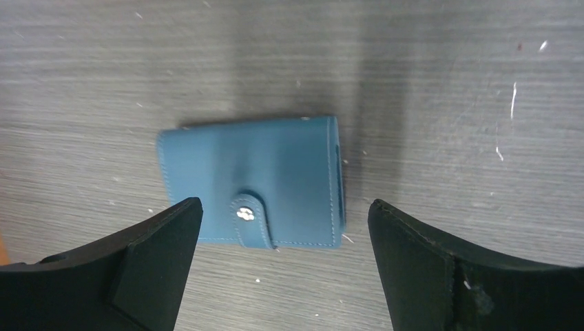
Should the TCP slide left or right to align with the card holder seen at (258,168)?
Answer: left
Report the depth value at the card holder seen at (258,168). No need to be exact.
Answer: 0.16 meters
